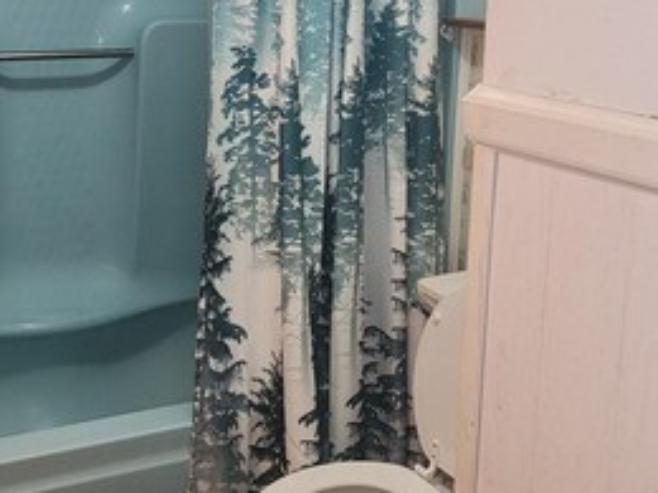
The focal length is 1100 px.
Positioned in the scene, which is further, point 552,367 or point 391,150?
point 391,150

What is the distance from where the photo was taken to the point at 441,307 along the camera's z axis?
1.99 m

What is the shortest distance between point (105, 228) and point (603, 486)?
7.31ft

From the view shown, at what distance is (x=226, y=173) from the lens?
208 centimetres

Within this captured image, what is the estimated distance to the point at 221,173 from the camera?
2.08 m

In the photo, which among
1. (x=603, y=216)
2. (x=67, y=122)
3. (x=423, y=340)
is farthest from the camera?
(x=67, y=122)

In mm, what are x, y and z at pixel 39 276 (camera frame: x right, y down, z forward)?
(-759, 77, 2882)

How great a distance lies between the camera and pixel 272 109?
81.2 inches

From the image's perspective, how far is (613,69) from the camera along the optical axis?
83 centimetres

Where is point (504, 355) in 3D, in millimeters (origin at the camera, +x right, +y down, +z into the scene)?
(150, 91, 959)

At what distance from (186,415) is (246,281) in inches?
11.9

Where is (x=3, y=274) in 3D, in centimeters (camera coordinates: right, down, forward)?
(-84, 7, 283)

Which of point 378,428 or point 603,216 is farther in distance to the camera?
point 378,428

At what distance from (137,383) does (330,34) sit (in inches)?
45.6

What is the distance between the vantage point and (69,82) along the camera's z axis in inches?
110

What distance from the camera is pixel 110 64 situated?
2.83 meters

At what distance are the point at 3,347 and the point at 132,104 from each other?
0.70 meters

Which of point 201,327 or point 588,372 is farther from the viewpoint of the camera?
point 201,327

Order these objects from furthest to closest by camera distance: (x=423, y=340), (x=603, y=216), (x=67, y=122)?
(x=67, y=122), (x=423, y=340), (x=603, y=216)

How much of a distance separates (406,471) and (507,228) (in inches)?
50.2

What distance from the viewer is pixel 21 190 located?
282cm

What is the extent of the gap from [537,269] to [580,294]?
5 cm

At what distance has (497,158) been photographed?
0.95 metres
